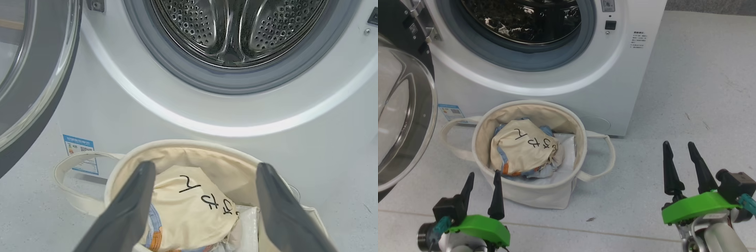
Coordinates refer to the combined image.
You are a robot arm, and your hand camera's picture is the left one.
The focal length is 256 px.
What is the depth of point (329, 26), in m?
0.363
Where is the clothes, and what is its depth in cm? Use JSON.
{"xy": [189, 210], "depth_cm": 39.3}
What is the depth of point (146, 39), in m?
0.406
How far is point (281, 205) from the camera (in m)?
0.083
